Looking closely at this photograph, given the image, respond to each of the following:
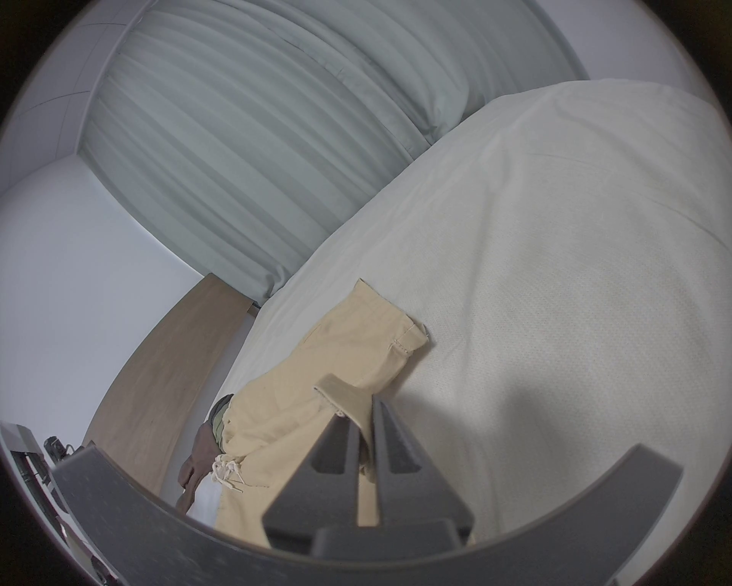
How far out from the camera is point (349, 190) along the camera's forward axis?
38.43 inches

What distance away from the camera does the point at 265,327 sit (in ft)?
2.596

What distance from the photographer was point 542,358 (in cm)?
8.8

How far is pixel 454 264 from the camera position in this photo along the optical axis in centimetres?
20.4

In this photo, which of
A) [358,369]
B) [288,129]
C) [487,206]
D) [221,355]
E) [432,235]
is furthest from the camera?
[221,355]

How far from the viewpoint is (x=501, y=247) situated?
0.164 m

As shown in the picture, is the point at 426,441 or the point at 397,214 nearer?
the point at 426,441

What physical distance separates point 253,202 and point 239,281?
547 millimetres

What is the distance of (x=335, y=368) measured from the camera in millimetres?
196

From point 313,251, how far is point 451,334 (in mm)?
1116

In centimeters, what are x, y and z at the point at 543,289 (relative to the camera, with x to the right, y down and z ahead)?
(12.6, -0.3, 11.0)

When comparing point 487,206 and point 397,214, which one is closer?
point 487,206

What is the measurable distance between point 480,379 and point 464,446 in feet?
0.141

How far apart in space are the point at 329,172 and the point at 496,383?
43.04 inches

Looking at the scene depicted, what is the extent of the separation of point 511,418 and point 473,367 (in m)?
0.042

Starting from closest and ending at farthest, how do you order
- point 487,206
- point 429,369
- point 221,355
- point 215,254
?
point 429,369, point 487,206, point 221,355, point 215,254

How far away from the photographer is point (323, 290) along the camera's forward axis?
0.511 metres

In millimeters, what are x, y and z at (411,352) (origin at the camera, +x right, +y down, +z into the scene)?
(33, 41, 133)

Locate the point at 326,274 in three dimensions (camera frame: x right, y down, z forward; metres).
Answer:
(-0.119, -0.059, 0.600)

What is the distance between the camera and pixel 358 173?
0.926 metres

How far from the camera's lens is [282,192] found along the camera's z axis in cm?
97.6

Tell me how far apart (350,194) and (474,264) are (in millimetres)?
973

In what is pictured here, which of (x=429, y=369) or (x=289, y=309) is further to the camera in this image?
(x=289, y=309)
